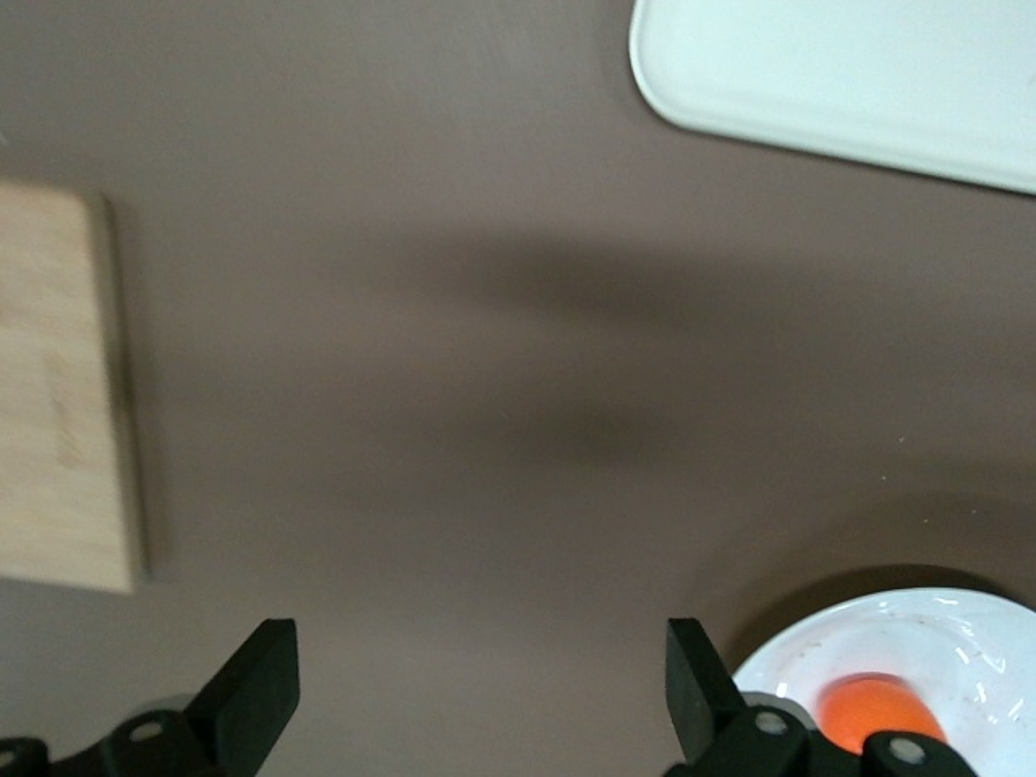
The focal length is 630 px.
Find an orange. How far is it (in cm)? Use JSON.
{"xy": [861, 704], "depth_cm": 38.6}
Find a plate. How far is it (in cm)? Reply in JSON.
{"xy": [962, 646], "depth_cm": 38.2}
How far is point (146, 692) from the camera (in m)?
0.438
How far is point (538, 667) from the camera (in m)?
0.417
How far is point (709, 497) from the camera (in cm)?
36.4
